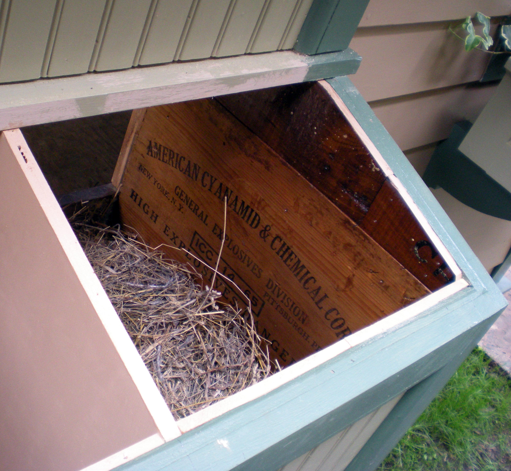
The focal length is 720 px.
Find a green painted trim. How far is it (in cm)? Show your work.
Position in the image: (415, 187)
Edge pixels: (337, 78), (496, 297)
Span in the image = sqrt((496 - 337)**2 + (297 - 78)**2) = 271 px
Actual span ~ 33.3 cm
Depth = focal length * actual span / span in the image = 720 * 33.3 / 271 = 88.5 cm
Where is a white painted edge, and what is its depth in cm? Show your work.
Position in the image: (93, 287)
Edge pixels: (11, 131), (172, 438)
Span in the image = sqrt((172 - 11)**2 + (438 - 131)**2) = 347 px
Actual span ~ 33.5 cm
Depth = focal length * actual span / span in the image = 720 * 33.5 / 347 = 69.5 cm
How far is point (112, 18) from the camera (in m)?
0.71
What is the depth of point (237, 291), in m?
1.16
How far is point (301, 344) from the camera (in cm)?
108.0
